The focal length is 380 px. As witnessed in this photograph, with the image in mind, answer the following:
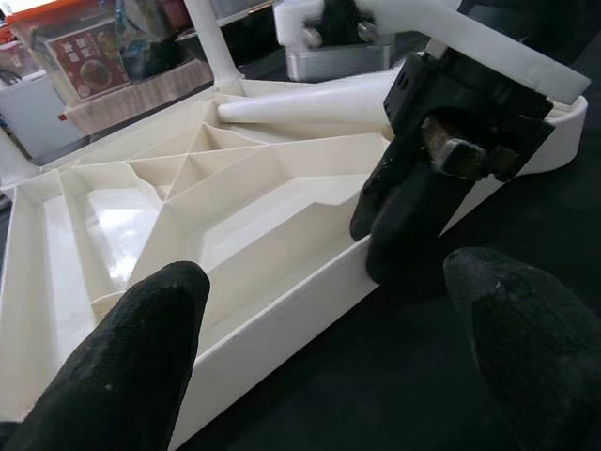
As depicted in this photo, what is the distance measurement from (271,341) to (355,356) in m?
0.04

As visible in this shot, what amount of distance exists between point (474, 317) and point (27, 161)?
20.78 inches

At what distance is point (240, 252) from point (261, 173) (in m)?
0.11

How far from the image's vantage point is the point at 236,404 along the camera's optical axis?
179 mm

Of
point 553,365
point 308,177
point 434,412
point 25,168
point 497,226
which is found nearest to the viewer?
point 553,365

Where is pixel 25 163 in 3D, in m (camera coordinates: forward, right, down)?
(0.442, -0.328, -0.076)

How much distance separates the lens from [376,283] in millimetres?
203

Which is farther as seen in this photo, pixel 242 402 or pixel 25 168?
pixel 25 168

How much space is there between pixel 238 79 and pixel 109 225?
27.2 cm

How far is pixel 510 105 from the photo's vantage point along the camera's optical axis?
0.13 m

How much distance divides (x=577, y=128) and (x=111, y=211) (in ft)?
1.18

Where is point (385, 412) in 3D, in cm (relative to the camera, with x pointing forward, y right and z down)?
(15.4, 3.1, 7.3)

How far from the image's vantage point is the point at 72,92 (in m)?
1.12

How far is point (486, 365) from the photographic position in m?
0.08

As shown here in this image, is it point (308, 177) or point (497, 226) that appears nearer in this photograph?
point (497, 226)

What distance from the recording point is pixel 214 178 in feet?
0.94

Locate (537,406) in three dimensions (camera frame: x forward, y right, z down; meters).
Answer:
(0.064, 0.038, 0.029)

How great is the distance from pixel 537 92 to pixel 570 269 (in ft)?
0.32

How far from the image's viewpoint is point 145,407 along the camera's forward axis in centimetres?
6.1

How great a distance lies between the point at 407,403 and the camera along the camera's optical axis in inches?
6.08

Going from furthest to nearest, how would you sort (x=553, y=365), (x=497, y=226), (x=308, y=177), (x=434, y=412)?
(x=308, y=177) → (x=497, y=226) → (x=434, y=412) → (x=553, y=365)

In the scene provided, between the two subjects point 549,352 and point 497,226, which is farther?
point 497,226

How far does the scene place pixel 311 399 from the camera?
0.17 metres
